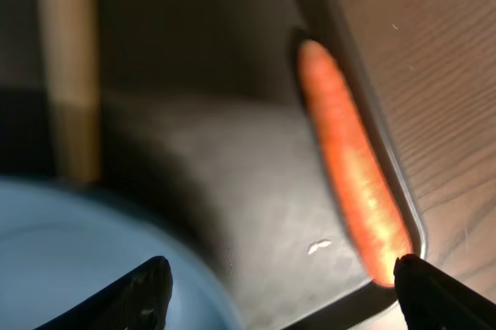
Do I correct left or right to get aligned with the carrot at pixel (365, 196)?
Right
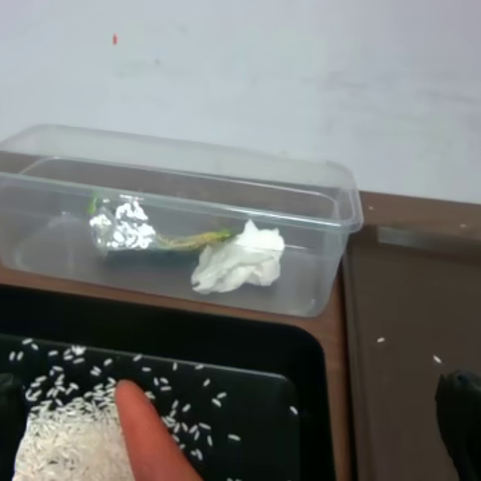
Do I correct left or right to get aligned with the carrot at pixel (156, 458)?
Left
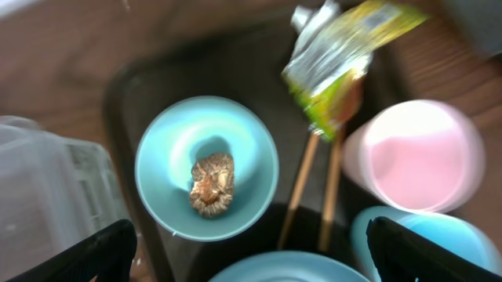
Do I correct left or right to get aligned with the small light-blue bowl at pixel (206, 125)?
Left
